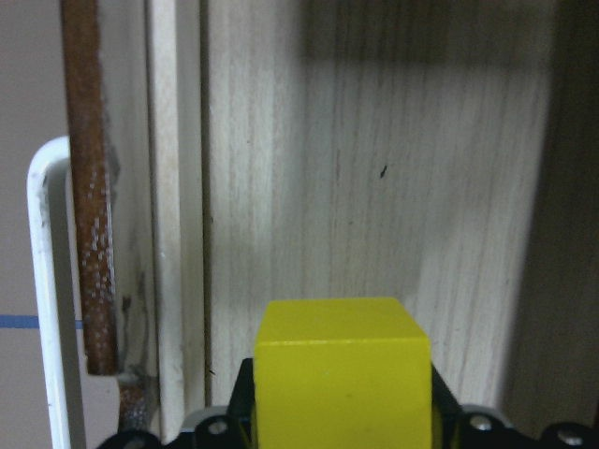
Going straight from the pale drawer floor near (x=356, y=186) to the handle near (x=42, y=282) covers 123 millimeters.
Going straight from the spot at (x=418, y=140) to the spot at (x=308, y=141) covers 46 millimeters.
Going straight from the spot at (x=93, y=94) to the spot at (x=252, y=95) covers 77 millimeters.
